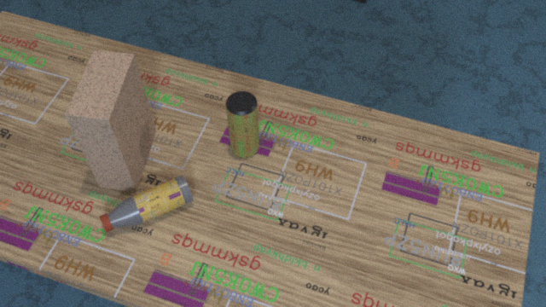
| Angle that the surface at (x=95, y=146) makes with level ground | 90 deg |
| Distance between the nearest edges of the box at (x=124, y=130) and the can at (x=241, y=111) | 15 cm |
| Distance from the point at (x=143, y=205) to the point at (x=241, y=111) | 23 cm |
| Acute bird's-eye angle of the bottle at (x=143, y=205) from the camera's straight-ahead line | 63 deg |
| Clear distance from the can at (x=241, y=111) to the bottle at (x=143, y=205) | 11 cm |
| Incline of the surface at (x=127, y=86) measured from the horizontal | 90 deg |
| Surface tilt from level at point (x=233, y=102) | 1 deg |
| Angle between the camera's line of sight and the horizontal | 55 deg |
